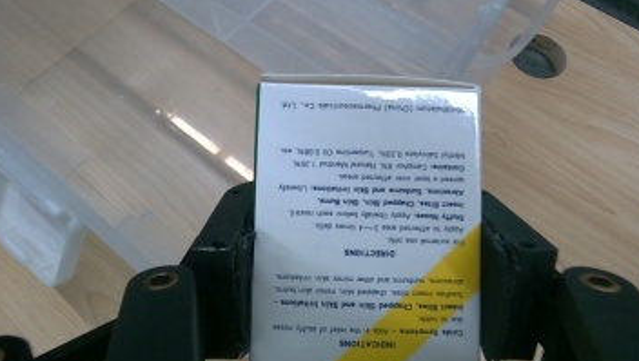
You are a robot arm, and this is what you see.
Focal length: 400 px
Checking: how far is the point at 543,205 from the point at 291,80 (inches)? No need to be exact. 11 in
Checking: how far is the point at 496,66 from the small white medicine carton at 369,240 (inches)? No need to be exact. 12 in
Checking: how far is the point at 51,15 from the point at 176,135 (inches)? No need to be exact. 7 in
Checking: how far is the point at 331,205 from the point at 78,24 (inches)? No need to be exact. 15 in
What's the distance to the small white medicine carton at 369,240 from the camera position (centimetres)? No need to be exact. 8 cm
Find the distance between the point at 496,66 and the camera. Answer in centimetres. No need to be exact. 34 cm
